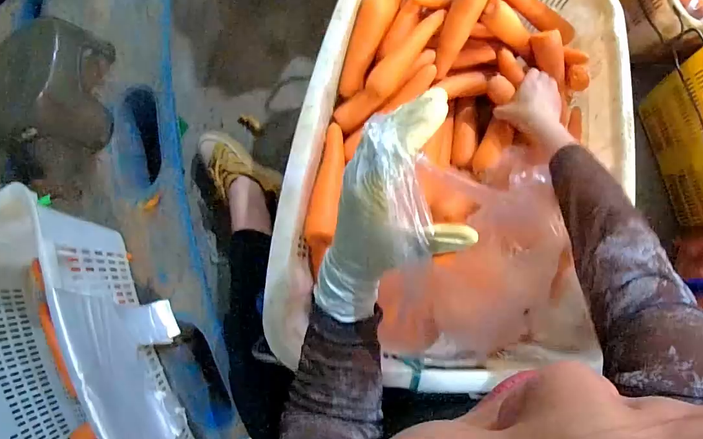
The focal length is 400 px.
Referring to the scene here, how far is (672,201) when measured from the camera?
2.538ft

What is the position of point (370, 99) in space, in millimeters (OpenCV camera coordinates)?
(25, -178, 579)

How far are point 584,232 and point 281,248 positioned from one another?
1.123ft

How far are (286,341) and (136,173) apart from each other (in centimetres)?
46.6

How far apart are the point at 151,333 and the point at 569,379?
68.4 centimetres

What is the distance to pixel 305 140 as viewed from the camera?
47.6cm

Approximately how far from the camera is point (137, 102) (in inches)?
27.13

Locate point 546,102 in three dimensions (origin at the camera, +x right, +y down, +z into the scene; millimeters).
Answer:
(292, -178, 531)

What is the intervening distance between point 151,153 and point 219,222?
217mm

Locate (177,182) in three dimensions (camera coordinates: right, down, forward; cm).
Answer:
(-33.2, -5.8, 69.2)

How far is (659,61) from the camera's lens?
0.67 metres

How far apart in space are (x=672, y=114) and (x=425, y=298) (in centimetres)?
78.1

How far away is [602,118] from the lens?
536 mm

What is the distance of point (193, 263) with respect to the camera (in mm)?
670

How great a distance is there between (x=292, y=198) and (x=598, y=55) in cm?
56.1

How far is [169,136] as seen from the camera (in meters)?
0.70

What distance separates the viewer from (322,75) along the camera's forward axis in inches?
19.01

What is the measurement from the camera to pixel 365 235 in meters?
0.30
